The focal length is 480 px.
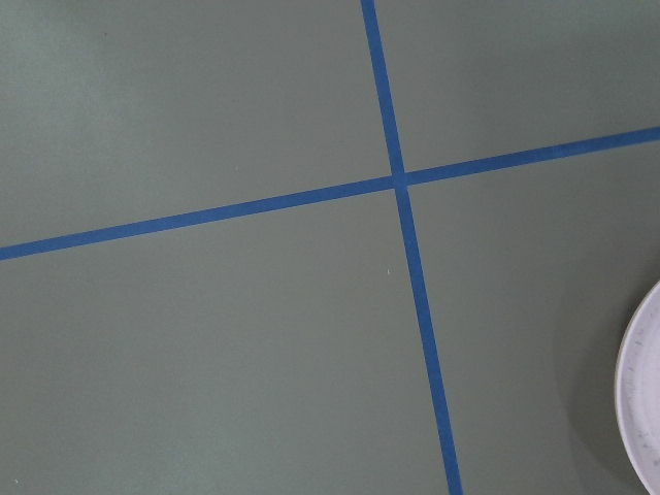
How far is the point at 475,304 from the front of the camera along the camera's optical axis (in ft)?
1.22

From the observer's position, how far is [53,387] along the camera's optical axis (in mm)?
394

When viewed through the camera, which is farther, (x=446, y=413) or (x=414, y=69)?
(x=414, y=69)

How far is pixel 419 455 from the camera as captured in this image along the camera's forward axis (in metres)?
0.36

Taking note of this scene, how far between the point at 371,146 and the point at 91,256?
0.25m

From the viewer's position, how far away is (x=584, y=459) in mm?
353

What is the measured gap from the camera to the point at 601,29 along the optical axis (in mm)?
390

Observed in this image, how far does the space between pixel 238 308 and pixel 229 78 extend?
19.5 centimetres

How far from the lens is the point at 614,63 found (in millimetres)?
386

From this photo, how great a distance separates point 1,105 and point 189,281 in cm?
22.9

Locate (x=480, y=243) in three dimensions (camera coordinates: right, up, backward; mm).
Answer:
(118, 5, -378)

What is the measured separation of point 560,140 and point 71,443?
0.46m

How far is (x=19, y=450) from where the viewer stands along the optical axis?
0.39 metres

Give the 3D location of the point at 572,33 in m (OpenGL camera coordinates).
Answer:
(0.198, 0.177, -0.391)

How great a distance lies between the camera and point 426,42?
39.9cm

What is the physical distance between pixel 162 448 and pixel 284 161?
251 mm

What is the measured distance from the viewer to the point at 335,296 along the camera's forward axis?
1.255 feet

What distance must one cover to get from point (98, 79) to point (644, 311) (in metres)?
0.48

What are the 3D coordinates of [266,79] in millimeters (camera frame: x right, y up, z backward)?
(-54, 144, -406)

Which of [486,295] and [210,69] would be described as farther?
[210,69]

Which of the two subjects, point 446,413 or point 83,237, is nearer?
point 446,413
